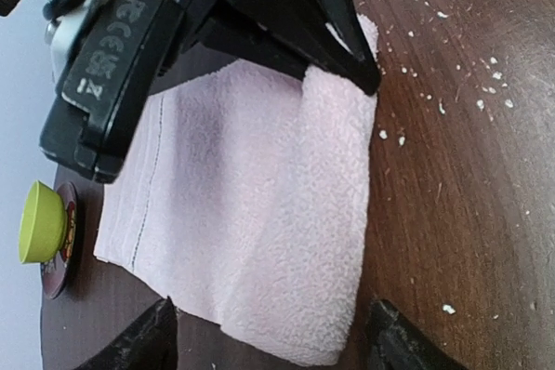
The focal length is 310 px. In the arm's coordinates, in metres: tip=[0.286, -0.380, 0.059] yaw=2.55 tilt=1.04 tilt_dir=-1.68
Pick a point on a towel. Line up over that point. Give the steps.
Towel: pixel (236, 204)
Going straight down, the gripper lands at: (280, 317)
Offset right in the image ≈ -0.046 m
Offset up in the image ≈ 0.054 m
Image right, in the arm's axes = (cos(yaw), sin(yaw)) = (cos(2.55), sin(2.55)) = (-0.830, 0.558)
Image up, in the arm's axes = (-sin(yaw), cos(yaw)) = (-0.558, -0.830)
Move = offset right * image right + offset up * image up = -0.046 * (-0.830, 0.558) + 0.054 * (-0.558, -0.830) = (0.008, -0.070) m
Goal = tip + move = (0.286, -0.380) + (0.008, -0.070) = (0.294, -0.450) m
Length of the move = sqrt(0.008^2 + (-0.070)^2) = 0.070 m
Lined up before the move (within 0.02 m)? 0.070 >= 0.02, so no
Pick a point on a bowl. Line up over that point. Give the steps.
Bowl: pixel (44, 221)
Going straight down, the gripper lands at: (280, 317)
Offset right in the image ≈ -0.329 m
Offset up in the image ≈ 0.065 m
Image right, in the arm's axes = (cos(yaw), sin(yaw)) = (cos(2.55), sin(2.55)) = (-0.830, 0.558)
Image up, in the arm's axes = (-sin(yaw), cos(yaw)) = (-0.558, -0.830)
Move = offset right * image right + offset up * image up = -0.329 * (-0.830, 0.558) + 0.065 * (-0.558, -0.830) = (0.237, -0.238) m
Goal = tip + move = (0.286, -0.380) + (0.237, -0.238) = (0.523, -0.618) m
Length of the move = sqrt(0.237^2 + (-0.238)^2) = 0.336 m
Lined up before the move (within 0.02 m)? 0.336 >= 0.02, so no
